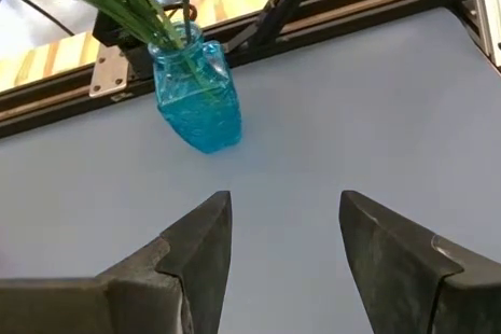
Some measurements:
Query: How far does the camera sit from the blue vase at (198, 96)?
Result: About 29.2 cm.
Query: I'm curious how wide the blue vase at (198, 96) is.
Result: About 6.6 cm.
